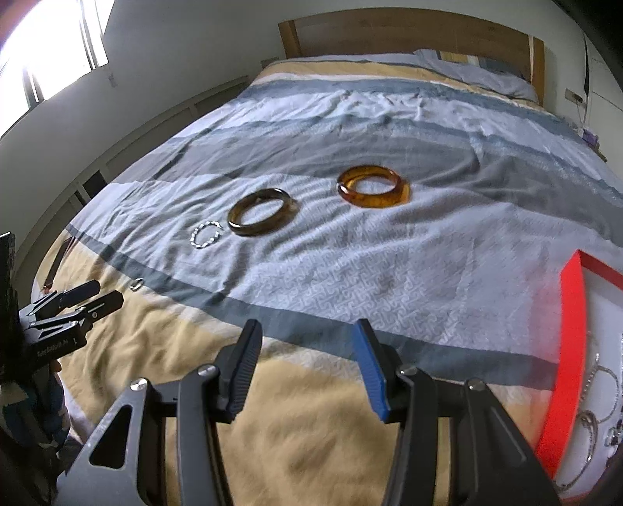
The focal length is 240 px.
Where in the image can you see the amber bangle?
[373,202]

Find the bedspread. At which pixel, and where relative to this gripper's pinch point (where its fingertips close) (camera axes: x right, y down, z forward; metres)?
(428, 272), offset (0.095, -0.028, 0.044)

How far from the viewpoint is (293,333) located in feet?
0.539

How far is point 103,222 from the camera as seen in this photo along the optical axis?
0.362 metres

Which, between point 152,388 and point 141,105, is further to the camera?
point 141,105

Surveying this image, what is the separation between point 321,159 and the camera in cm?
31.7

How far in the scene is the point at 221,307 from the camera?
0.626 ft

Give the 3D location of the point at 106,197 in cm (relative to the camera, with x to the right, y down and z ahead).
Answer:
(-56.1, -18.0, 47.2)

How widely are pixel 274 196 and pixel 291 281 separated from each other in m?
0.126

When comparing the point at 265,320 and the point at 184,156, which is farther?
the point at 184,156

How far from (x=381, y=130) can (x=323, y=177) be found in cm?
18.9

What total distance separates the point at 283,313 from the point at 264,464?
4.38 inches

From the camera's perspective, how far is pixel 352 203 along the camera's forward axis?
244mm

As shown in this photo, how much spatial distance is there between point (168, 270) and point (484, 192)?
1.234 ft

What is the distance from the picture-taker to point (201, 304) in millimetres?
196

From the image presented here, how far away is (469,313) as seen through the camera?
0.144 m

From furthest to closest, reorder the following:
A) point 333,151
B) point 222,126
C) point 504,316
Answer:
point 222,126 → point 333,151 → point 504,316

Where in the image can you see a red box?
(564, 350)

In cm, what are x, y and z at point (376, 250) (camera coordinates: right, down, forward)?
(5.8, -1.0, 19.7)

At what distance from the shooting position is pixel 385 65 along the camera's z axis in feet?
2.844
